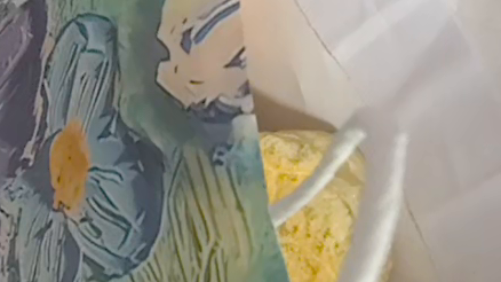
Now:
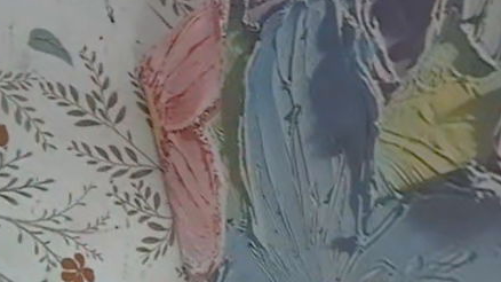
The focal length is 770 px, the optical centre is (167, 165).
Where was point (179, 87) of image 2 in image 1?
out of view
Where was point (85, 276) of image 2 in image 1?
out of view
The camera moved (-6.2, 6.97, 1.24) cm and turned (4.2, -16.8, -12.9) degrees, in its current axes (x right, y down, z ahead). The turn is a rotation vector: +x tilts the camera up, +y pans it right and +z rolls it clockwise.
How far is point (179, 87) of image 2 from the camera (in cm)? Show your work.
Same point in image 1: out of view, so can't triangulate
Estimated depth ≈ 33.6 cm
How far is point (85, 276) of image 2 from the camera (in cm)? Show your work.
Same point in image 1: out of view, so can't triangulate
Estimated depth ≈ 33.0 cm
